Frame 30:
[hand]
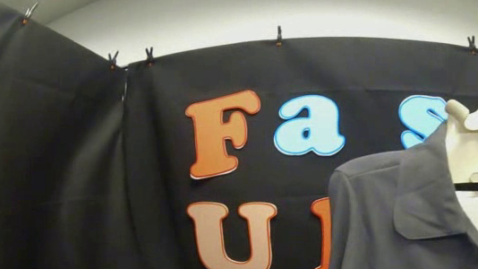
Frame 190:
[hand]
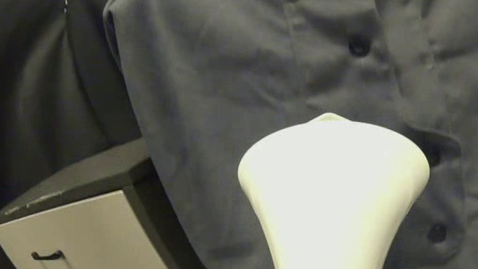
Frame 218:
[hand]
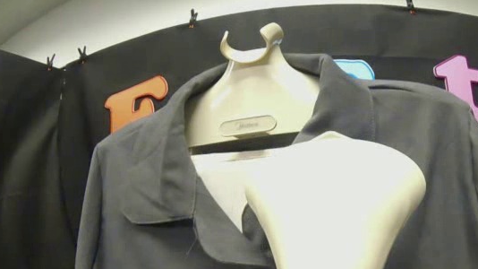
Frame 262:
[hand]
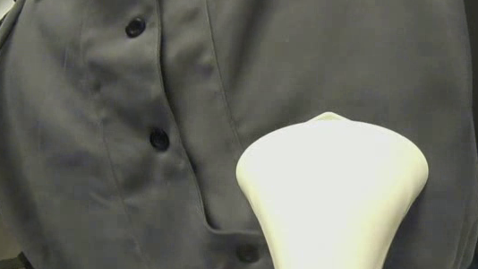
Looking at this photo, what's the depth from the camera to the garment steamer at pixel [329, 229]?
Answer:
About 11.5cm from the camera.
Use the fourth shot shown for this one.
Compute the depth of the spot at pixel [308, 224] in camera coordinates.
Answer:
The camera is 12.0cm from the spot at pixel [308, 224].
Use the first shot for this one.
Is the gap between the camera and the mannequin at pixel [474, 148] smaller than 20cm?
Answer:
no
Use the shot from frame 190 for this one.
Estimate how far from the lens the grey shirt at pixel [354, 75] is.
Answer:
About 20.1cm from the camera.
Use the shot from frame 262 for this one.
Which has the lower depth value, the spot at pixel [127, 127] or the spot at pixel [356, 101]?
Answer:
I'd say the spot at pixel [356, 101].
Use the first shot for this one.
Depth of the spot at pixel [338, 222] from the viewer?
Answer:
34.0cm from the camera.
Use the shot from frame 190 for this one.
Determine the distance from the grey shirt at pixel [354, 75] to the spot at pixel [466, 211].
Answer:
About 15.6cm.
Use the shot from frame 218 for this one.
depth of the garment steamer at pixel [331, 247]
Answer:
Roughly 11.0cm.
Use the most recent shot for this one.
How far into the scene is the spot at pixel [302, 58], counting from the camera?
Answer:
It's 17.6cm away.
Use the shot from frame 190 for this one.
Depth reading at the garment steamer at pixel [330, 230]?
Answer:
The garment steamer at pixel [330, 230] sits about 11.4cm away.
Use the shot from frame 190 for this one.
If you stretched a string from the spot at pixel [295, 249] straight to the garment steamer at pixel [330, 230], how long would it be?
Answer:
About 1.9cm apart.
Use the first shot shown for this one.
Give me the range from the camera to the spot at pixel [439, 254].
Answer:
25.0cm from the camera.
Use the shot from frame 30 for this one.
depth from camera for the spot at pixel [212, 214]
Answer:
102.1cm or so.
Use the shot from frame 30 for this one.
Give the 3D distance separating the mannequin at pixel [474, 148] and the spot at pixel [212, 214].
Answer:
Somewhere around 89.3cm.
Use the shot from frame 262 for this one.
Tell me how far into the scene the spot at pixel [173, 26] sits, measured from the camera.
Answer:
19.8cm or so.
